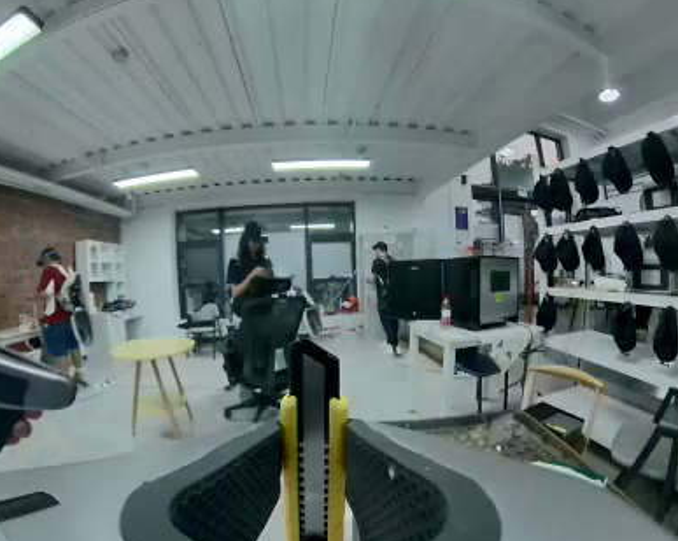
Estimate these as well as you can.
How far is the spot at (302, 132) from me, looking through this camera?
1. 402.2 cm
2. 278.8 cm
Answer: 2
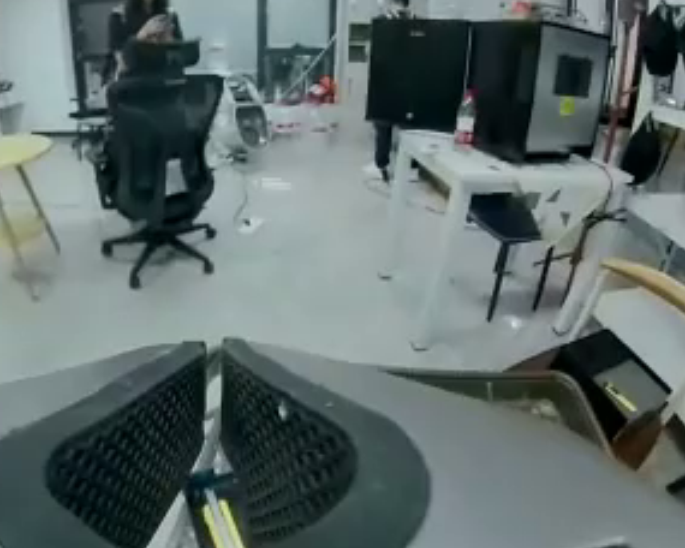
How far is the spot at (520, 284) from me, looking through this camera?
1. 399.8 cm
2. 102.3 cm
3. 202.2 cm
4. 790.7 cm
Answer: 3
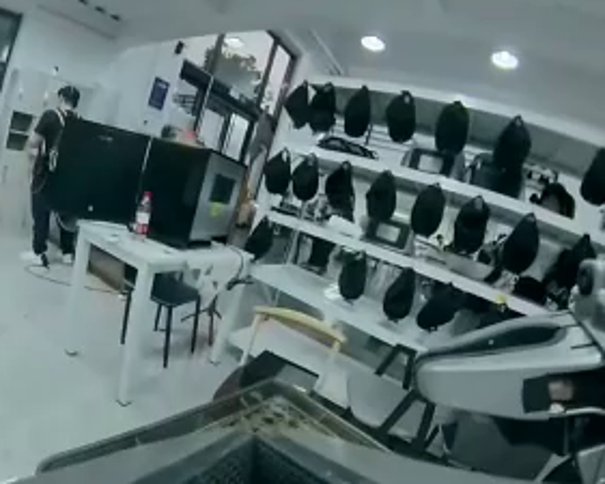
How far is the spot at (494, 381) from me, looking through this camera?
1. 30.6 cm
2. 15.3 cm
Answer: 2
